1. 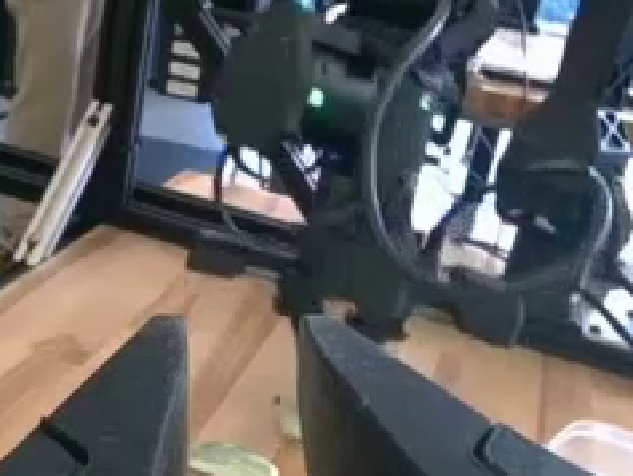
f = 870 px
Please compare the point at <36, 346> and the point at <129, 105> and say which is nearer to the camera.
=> The point at <36, 346>.
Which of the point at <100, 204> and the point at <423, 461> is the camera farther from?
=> The point at <100, 204>.
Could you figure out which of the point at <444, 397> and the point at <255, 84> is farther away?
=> The point at <255, 84>.
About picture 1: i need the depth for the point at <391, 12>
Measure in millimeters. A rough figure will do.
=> Approximately 473 mm.
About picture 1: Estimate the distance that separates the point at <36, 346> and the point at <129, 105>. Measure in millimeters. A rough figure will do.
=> Approximately 245 mm.
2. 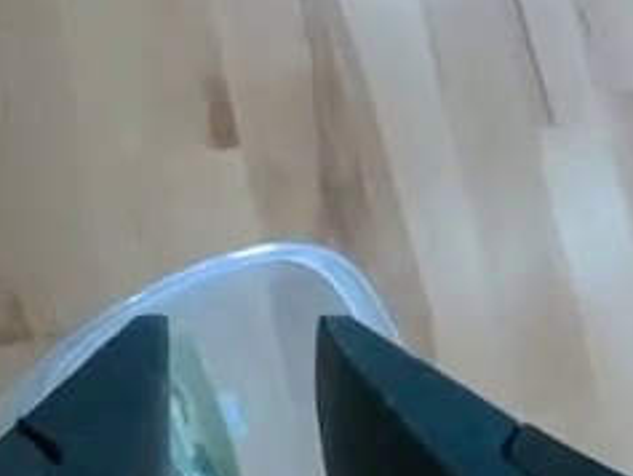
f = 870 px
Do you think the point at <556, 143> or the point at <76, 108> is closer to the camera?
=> The point at <76, 108>.
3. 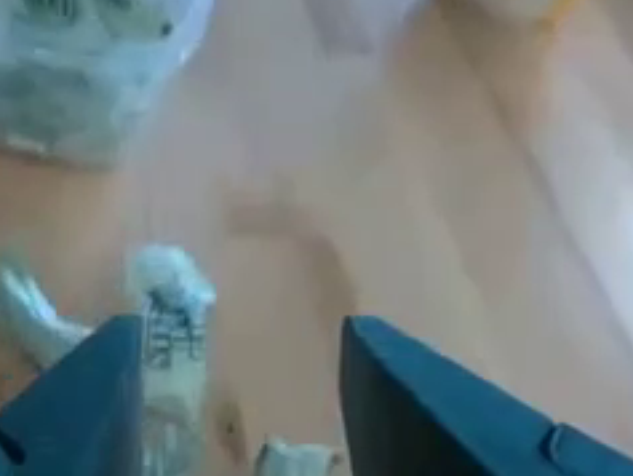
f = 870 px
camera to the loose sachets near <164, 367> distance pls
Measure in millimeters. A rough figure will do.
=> Approximately 227 mm.
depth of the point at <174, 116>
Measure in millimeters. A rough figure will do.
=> Approximately 311 mm.
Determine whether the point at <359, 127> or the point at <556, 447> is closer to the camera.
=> The point at <556, 447>.
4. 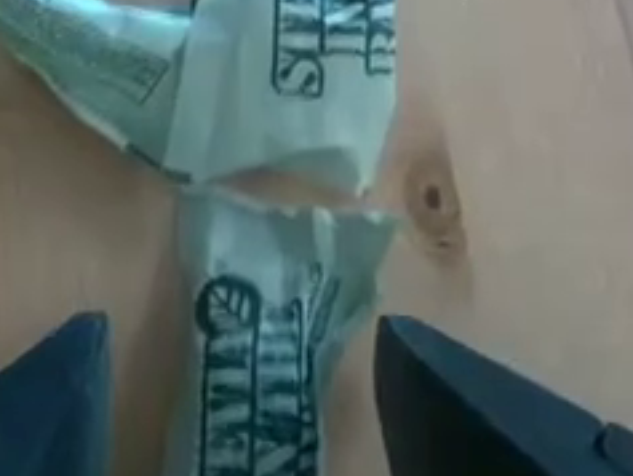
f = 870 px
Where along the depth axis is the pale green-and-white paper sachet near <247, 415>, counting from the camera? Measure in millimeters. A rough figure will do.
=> Approximately 102 mm.
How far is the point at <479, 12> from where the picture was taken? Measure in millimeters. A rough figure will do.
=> Approximately 137 mm.
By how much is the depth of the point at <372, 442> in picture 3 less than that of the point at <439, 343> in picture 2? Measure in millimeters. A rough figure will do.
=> 183 mm.
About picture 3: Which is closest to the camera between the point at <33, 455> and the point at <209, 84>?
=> The point at <33, 455>.
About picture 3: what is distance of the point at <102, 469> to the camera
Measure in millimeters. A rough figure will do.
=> Approximately 70 mm.
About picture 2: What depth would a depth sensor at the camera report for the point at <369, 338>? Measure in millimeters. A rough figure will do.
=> Approximately 102 mm.
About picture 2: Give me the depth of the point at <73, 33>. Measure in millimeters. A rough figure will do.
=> Approximately 220 mm.
